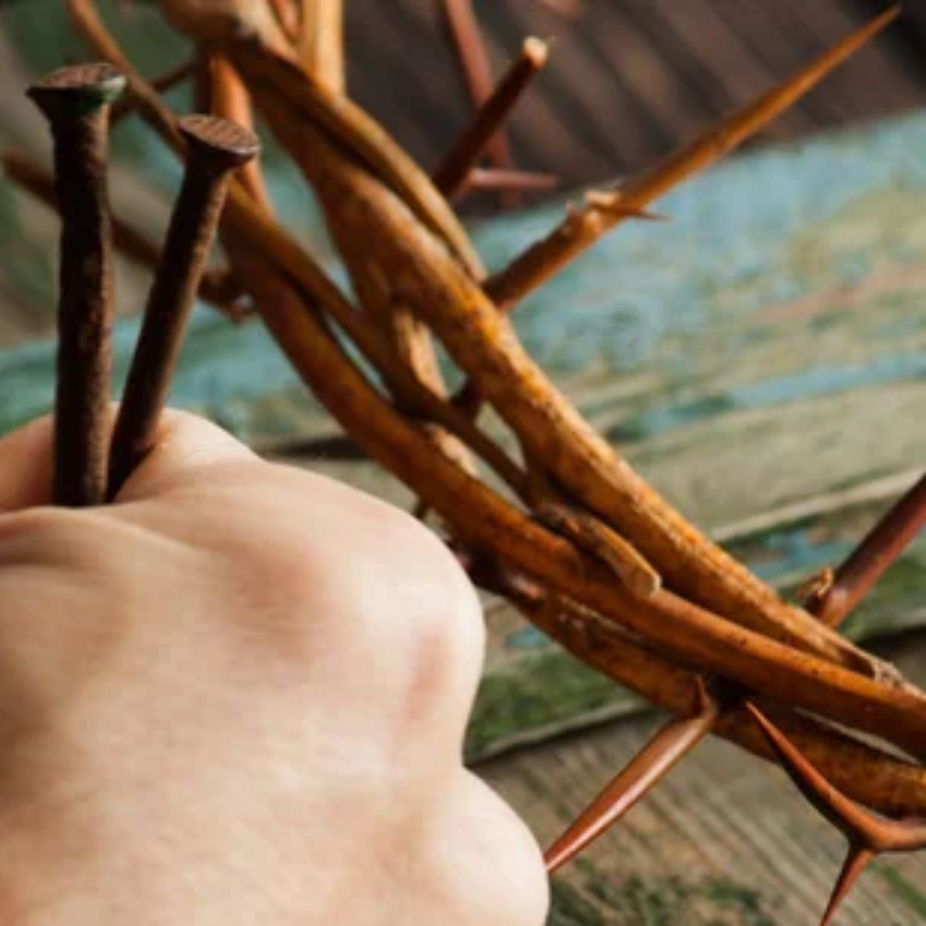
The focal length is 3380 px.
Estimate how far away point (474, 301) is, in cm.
42.8
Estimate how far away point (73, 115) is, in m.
0.327
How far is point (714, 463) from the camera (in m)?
0.528
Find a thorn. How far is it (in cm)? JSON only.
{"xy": [846, 816], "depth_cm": 38.6}
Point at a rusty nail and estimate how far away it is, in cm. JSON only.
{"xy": [82, 271], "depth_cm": 33.6}
